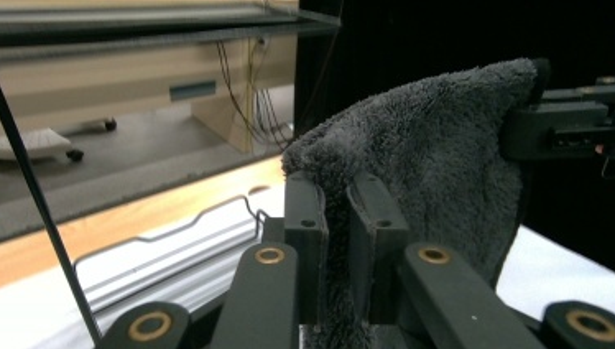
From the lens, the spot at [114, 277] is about 365 mm away.
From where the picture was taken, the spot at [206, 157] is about 1770 mm away.
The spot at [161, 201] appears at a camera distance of 509 mm.
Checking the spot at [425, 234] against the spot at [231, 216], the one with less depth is the spot at [425, 234].
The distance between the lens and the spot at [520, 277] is 427 mm.
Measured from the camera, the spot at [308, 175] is 86 mm away.
